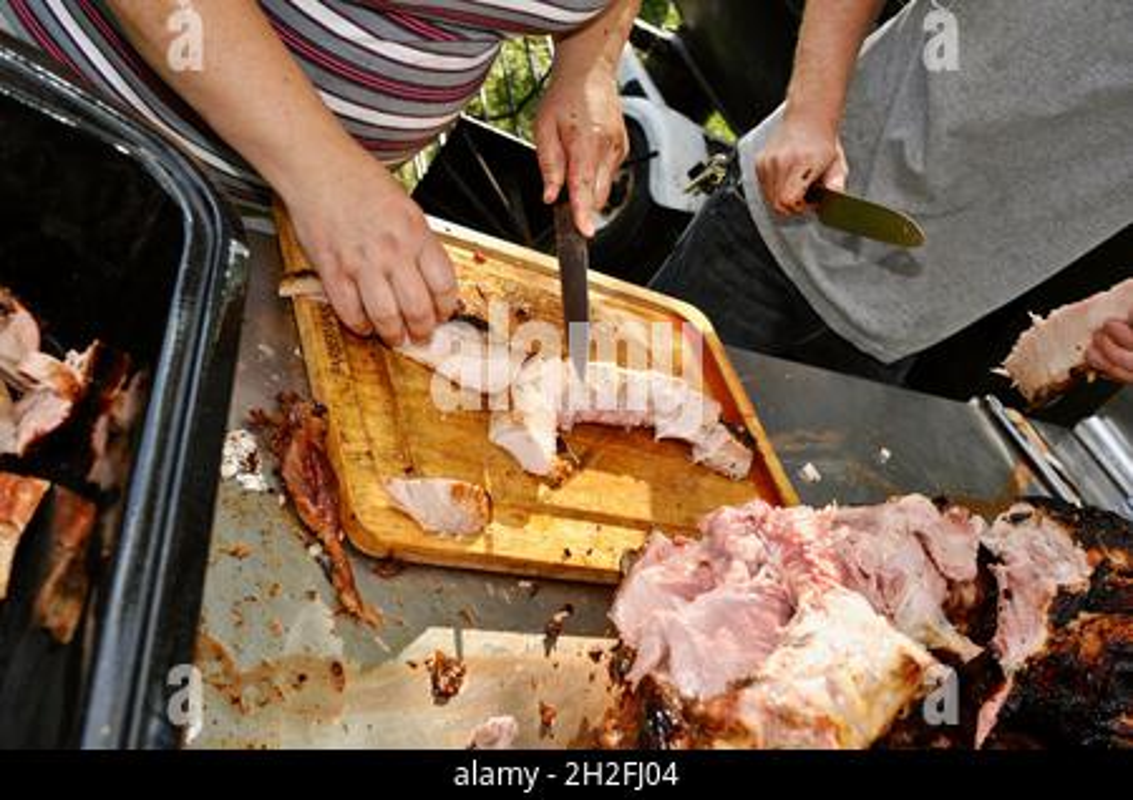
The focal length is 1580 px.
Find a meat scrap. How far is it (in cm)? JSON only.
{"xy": [313, 489], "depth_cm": 119.1}
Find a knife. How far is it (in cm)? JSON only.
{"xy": [572, 285], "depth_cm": 138.5}
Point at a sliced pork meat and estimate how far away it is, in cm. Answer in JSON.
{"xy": [615, 408], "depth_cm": 136.1}
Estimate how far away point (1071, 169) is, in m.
1.49
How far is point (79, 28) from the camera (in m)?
1.24
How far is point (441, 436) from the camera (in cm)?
128.4
